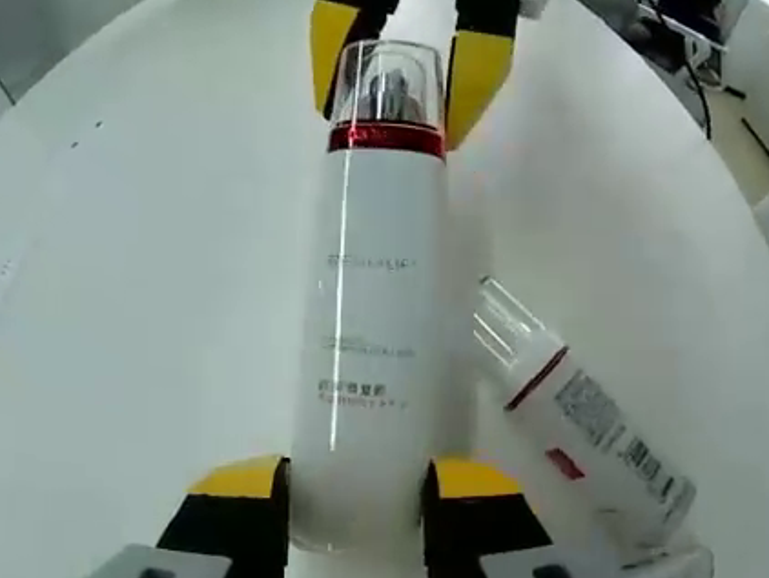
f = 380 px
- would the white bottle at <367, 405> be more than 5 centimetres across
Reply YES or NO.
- NO
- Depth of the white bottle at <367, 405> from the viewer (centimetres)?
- Its depth is about 9.5 centimetres.
